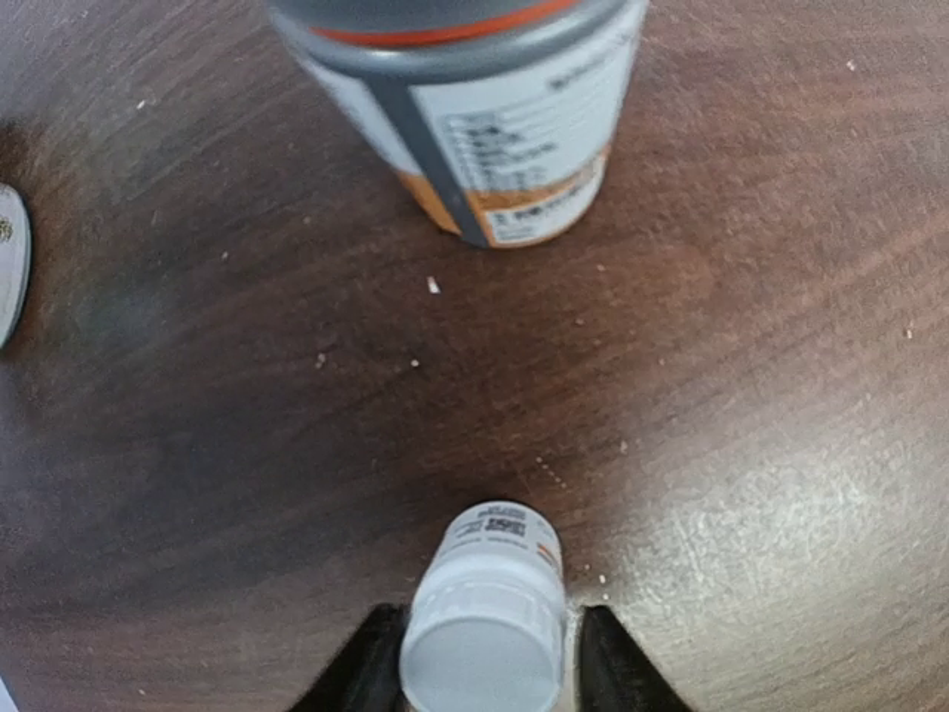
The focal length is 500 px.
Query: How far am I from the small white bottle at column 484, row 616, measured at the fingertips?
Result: 2.4 centimeters
